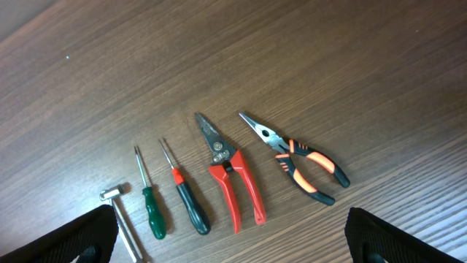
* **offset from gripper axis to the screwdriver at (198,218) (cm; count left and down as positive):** (4, 16)
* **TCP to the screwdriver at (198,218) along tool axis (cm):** 16
